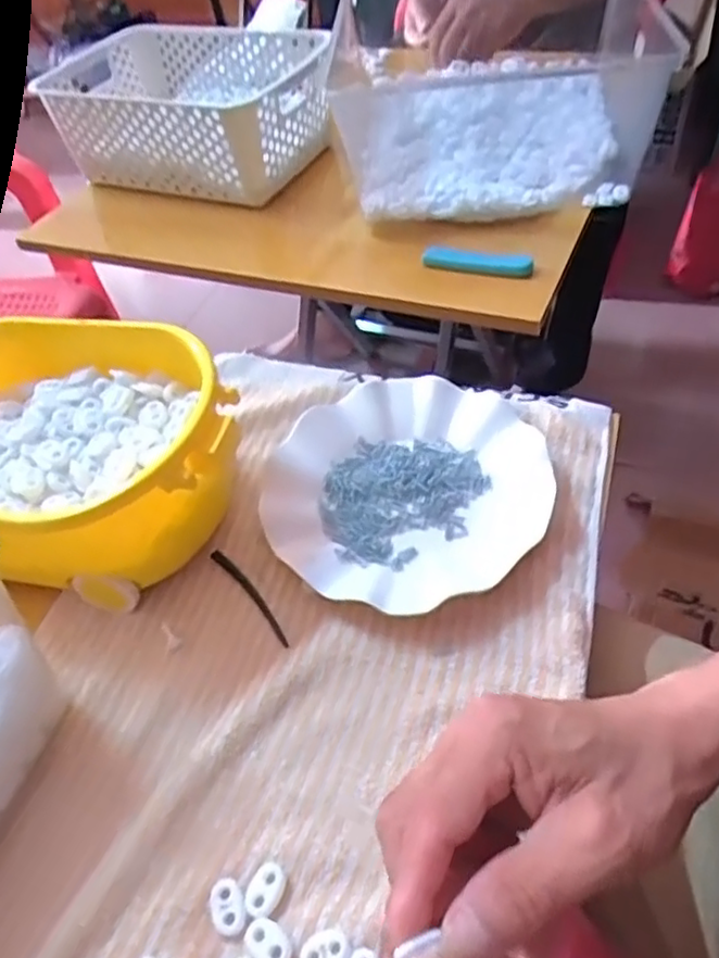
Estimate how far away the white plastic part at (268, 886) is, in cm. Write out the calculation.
Edge pixels: (280, 865), (250, 916)
Real span ≈ 2.7 cm
Span in the image = √((280 − 250)² + (916 − 865)²) = 59 px
Focal length ≈ 700 px
Depth = focal length × real span / span in the image = 700 × 2.7 / 59 = 32.0 cm
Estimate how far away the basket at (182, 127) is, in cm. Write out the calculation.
Edge pixels: (34, 91), (327, 103)
Real span ≈ 34.0 cm
Span in the image = √((327 − 34)² + (103 − 91)²) = 293 px
Depth = focal length × real span / span in the image = 700 × 34.0 / 293 = 81.2 cm
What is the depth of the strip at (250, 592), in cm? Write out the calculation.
Edge pixels: (212, 551), (289, 646)
Real span ≈ 7.5 cm
Span in the image = √((289 − 212)² + (646 − 551)²) = 122 px
Depth = focal length × real span / span in the image = 700 × 7.5 / 122 = 43.0 cm
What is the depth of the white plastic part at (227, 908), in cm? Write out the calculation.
Edge pixels: (222, 878), (231, 938)
Real span ≈ 2.8 cm
Span in the image = √((231 − 222)² + (938 − 878)²) = 61 px
Depth = focal length × real span / span in the image = 700 × 2.8 / 61 = 32.1 cm
